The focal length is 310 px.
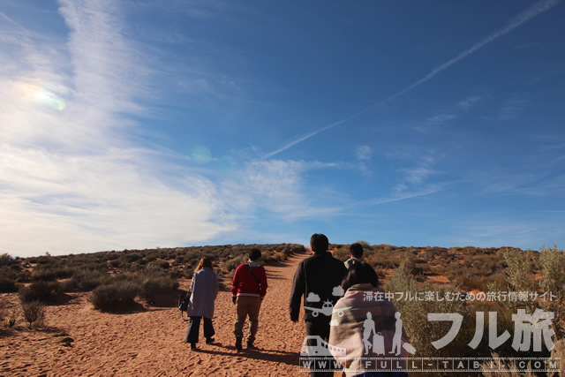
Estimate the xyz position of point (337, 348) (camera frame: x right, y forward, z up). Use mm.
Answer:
(447, 2473, -1294)

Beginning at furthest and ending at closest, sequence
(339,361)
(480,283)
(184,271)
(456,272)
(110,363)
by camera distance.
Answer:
(184,271)
(456,272)
(480,283)
(110,363)
(339,361)

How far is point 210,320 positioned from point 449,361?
16.4 feet

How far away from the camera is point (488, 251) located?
3262 centimetres

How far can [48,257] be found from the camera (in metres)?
30.3

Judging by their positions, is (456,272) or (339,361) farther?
(456,272)

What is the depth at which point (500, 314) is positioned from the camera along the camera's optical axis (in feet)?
18.5

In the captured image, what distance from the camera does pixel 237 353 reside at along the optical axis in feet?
22.0

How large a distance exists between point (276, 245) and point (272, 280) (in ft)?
103

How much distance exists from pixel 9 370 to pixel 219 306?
782 centimetres

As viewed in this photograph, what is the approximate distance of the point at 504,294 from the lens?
5699 mm

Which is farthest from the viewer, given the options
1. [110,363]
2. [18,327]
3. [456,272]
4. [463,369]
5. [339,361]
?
[456,272]

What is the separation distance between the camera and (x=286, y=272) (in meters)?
25.2

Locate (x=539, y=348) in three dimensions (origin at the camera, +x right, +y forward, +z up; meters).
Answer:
(3.92, 4.64, -2.43)

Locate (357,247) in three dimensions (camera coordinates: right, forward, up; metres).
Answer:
(1.25, 5.10, -0.99)

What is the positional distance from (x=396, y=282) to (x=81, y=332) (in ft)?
30.2

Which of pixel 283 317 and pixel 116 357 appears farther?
pixel 283 317

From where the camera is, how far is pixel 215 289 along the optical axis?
6.94 metres

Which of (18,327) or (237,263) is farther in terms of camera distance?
(237,263)

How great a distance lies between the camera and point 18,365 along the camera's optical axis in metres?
6.28

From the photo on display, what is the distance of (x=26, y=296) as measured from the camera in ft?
42.1

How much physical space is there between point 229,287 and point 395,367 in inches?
677

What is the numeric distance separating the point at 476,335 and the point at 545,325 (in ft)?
3.30
